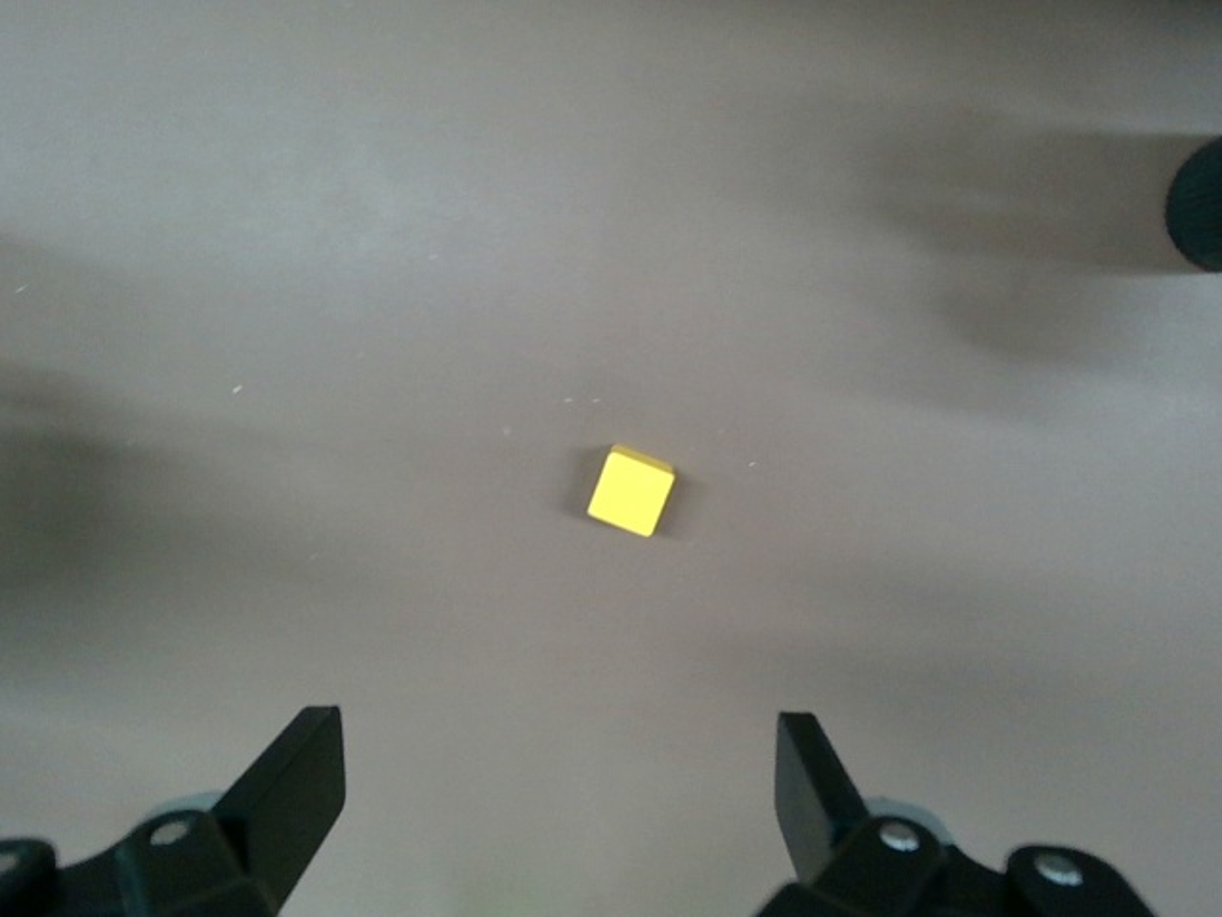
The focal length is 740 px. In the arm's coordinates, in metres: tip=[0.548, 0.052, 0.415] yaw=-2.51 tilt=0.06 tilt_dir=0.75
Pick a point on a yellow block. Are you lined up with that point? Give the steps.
Yellow block: pixel (634, 482)
Where the gripper would land: (629, 477)
Error right in the image ≈ 0.003 m
Error up in the image ≈ -0.004 m
Image right, in the arm's axes = (cos(yaw), sin(yaw)) = (cos(-2.51), sin(-2.51)) = (-0.807, -0.590)
Image up, in the arm's axes = (-sin(yaw), cos(yaw)) = (0.590, -0.807)
Move = error right · image right + error up · image up = 0.003 · (-0.807, -0.590) + (-0.004) · (0.590, -0.807) = (-0.005, 0.001) m
Goal = tip + move = (0.548, 0.052) + (-0.005, 0.001) = (0.543, 0.053) m
Distance to move = √((-0.005)² + 0.001²) = 0.005 m
Lined up (within 0.02 m)? 0.005 < 0.02, so yes
